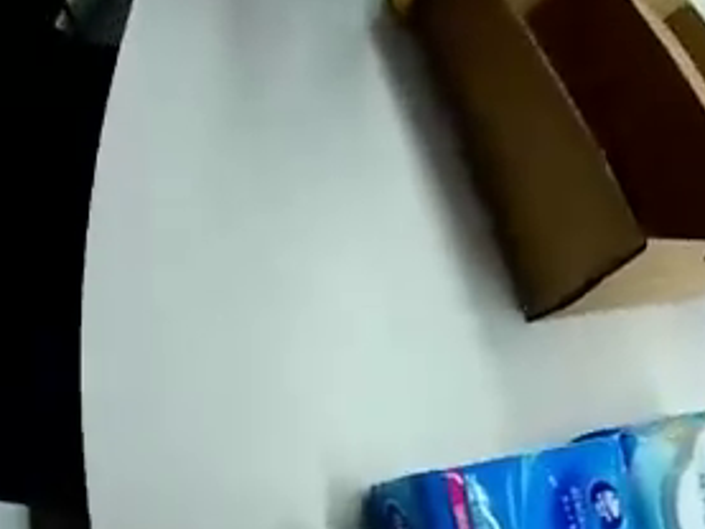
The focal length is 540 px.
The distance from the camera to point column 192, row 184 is 25 cm.
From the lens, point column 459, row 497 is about 16 cm away.
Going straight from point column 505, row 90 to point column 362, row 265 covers 13 cm.
